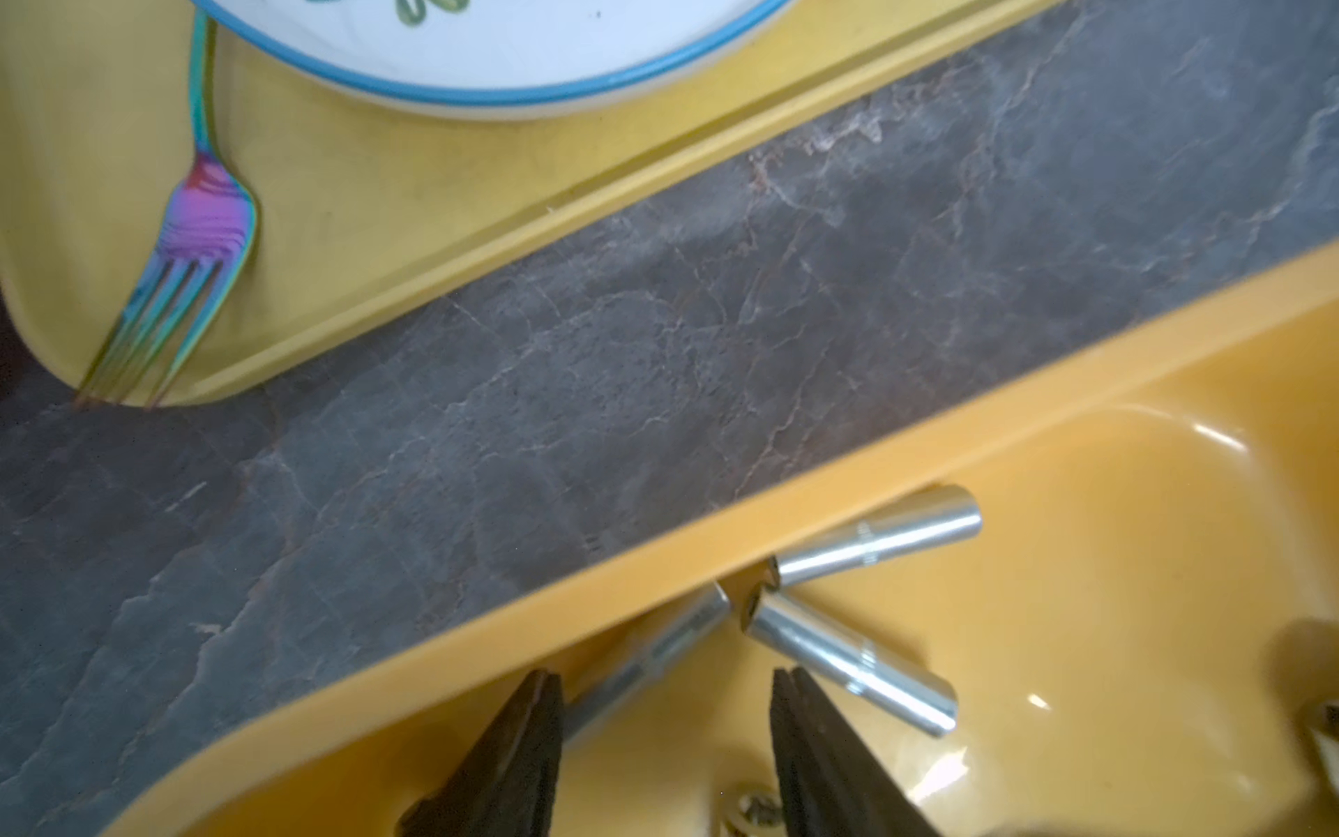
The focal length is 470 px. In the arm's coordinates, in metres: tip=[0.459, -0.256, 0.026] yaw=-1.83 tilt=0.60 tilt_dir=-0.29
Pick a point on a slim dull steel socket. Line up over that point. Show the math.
Slim dull steel socket: pixel (655, 653)
Where the gripper would land: (664, 672)
Error right in the image ≈ -0.001 m
Error up in the image ≈ 0.005 m
Image right, in the arm's axes = (cos(yaw), sin(yaw)) = (cos(-1.83), sin(-1.83)) = (-0.256, -0.967)
Image up, in the arm's axes = (-sin(yaw), cos(yaw)) = (0.967, -0.256)
Move = error right × image right + error up × image up = -0.001 × (-0.256, -0.967) + 0.005 × (0.967, -0.256) = (0.005, 0.000) m
New position = tip + move = (0.459, -0.256) + (0.005, 0.000) = (0.464, -0.256) m
Distance to move = √(0.005² + 0.000²) = 0.005 m
Already lined up (within 0.02 m)? 0.005 < 0.02, so yes
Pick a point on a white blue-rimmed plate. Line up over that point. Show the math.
White blue-rimmed plate: pixel (507, 58)
Where the gripper would land: (664, 672)
Error right in the image ≈ -0.036 m
Error up in the image ≈ 0.133 m
Image right, in the arm's axes = (cos(yaw), sin(yaw)) = (cos(-1.83), sin(-1.83)) = (-0.256, -0.967)
Image up, in the arm's axes = (-sin(yaw), cos(yaw)) = (0.967, -0.256)
Move = error right × image right + error up × image up = -0.036 × (-0.256, -0.967) + 0.133 × (0.967, -0.256) = (0.138, 0.001) m
New position = tip + move = (0.459, -0.256) + (0.138, 0.001) = (0.597, -0.255) m
Distance to move = √(0.138² + 0.001²) = 0.138 m
Already lined up (within 0.02 m)? 0.138 ≥ 0.02, so no
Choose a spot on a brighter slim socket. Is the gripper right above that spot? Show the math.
Brighter slim socket: pixel (849, 670)
Where the gripper would land: (664, 672)
Error right in the image ≈ 0.040 m
Error up in the image ≈ 0.002 m
Image right, in the arm's axes = (cos(yaw), sin(yaw)) = (cos(-1.83), sin(-1.83)) = (-0.256, -0.967)
Image up, in the arm's axes = (-sin(yaw), cos(yaw)) = (0.967, -0.256)
Move = error right × image right + error up × image up = 0.040 × (-0.256, -0.967) + 0.002 × (0.967, -0.256) = (-0.008, -0.039) m
New position = tip + move = (0.459, -0.256) + (-0.008, -0.039) = (0.451, -0.295) m
Distance to move = √((-0.008)² + (-0.039)²) = 0.040 m
Lined up (within 0.02 m)? 0.040 ≥ 0.02, so no
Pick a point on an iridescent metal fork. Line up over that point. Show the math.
Iridescent metal fork: pixel (194, 238)
Where the gripper would land: (664, 672)
Error right in the image ≈ -0.114 m
Error up in the image ≈ 0.096 m
Image right, in the arm's axes = (cos(yaw), sin(yaw)) = (cos(-1.83), sin(-1.83)) = (-0.256, -0.967)
Image up, in the arm's axes = (-sin(yaw), cos(yaw)) = (0.967, -0.256)
Move = error right × image right + error up × image up = -0.114 × (-0.256, -0.967) + 0.096 × (0.967, -0.256) = (0.122, 0.086) m
New position = tip + move = (0.459, -0.256) + (0.122, 0.086) = (0.581, -0.170) m
Distance to move = √(0.122² + 0.086²) = 0.149 m
Already lined up (within 0.02 m)? 0.149 ≥ 0.02, so no
